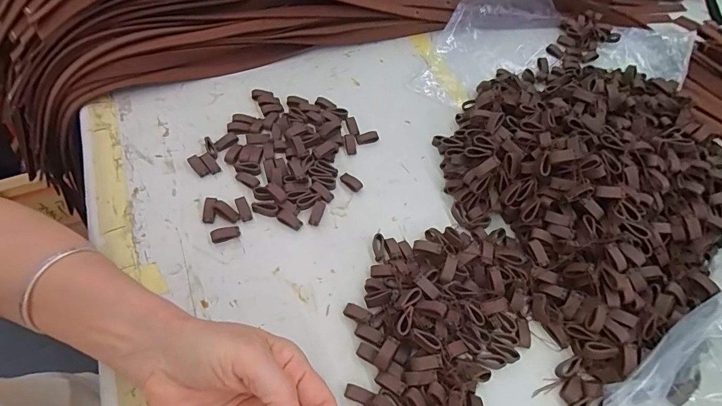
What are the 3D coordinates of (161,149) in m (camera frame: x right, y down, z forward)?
(-0.194, -0.052, 0.382)

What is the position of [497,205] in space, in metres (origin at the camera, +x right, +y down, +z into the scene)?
(0.126, 0.003, 0.363)

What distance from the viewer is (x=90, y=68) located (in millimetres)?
394

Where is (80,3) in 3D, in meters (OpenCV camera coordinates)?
(-0.290, -0.206, 0.406)

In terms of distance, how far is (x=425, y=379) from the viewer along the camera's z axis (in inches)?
11.05

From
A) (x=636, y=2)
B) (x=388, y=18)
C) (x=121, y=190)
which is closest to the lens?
(x=121, y=190)

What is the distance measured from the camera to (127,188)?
13.92 inches

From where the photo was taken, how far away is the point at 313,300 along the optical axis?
0.320 metres

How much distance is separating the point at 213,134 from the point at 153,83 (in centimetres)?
9.9

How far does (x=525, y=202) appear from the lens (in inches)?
13.98

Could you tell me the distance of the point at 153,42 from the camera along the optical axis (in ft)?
1.349

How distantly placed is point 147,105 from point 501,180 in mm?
367

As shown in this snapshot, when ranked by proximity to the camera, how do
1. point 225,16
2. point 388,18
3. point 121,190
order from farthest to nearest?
1. point 388,18
2. point 225,16
3. point 121,190

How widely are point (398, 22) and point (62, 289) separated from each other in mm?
451

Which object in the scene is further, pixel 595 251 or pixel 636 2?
pixel 636 2

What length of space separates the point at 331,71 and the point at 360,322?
0.983 ft

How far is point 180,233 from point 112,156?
0.110 meters

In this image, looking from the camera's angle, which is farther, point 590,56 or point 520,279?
point 590,56

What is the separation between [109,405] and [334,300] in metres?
0.168

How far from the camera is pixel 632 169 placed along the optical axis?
0.339 meters

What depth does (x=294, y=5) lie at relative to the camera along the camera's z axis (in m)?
0.463

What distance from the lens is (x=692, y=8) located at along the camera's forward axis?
2.009ft
